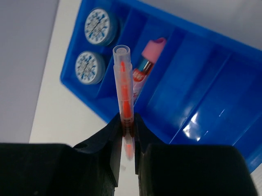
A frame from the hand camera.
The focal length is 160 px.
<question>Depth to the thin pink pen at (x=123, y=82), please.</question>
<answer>about 10.5 centimeters</answer>
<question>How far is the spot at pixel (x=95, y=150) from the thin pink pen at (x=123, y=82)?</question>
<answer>about 5.1 centimeters</answer>
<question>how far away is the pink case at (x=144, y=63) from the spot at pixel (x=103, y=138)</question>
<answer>about 20.5 centimeters</answer>
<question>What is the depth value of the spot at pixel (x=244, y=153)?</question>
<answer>about 20.5 centimeters</answer>
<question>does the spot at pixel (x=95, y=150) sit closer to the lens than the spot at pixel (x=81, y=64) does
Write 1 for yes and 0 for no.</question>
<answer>1</answer>
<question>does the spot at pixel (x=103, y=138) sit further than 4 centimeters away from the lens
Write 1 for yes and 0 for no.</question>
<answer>1</answer>
